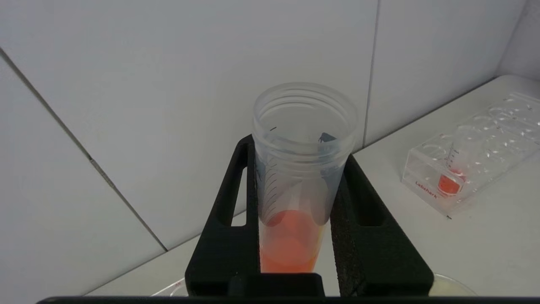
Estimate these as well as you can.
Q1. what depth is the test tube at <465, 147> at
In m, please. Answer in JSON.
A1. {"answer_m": 0.335}

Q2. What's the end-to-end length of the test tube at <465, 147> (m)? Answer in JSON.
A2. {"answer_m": 0.097}

